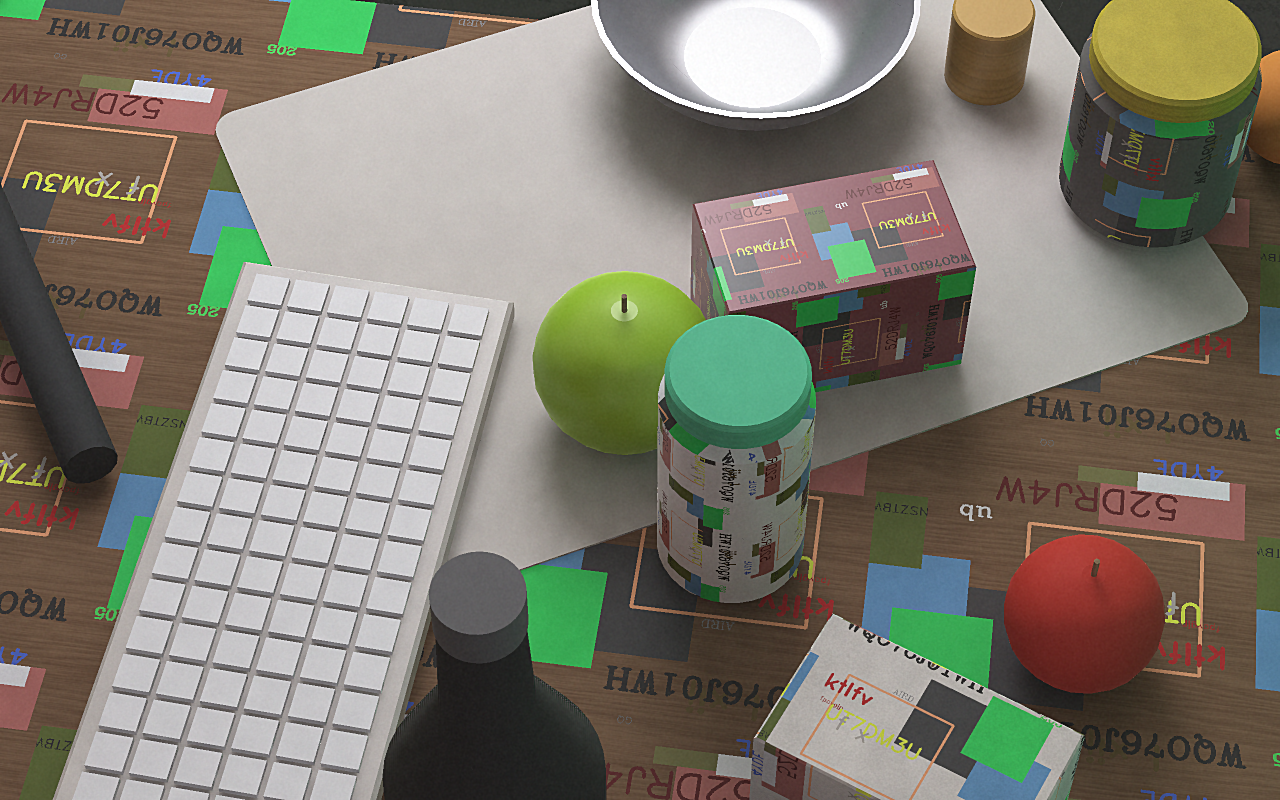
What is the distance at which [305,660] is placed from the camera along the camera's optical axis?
3.757ft

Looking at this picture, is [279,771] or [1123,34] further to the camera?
[1123,34]

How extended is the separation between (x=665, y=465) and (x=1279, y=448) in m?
0.30

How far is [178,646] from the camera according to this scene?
114.9 centimetres

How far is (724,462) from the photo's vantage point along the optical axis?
3.576 ft

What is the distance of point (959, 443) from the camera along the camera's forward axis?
4.045ft

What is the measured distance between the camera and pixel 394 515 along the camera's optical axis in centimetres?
118.8

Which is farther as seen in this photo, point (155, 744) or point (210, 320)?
point (210, 320)

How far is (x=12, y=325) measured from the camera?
1.25 meters

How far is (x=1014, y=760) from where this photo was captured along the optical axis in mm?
945

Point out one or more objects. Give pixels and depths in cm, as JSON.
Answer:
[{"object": "cylinder", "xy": [988, 49], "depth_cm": 131.9}]

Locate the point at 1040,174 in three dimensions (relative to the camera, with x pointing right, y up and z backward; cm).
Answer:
(19.5, 11.0, -132.6)

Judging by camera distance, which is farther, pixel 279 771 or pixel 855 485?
pixel 855 485

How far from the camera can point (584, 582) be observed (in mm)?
1189

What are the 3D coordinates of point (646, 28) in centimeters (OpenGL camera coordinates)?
(0.3, 18.7, -136.5)

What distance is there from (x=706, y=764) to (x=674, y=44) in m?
0.41

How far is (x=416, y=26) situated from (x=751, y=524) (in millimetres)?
390

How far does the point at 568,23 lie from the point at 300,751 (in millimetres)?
441
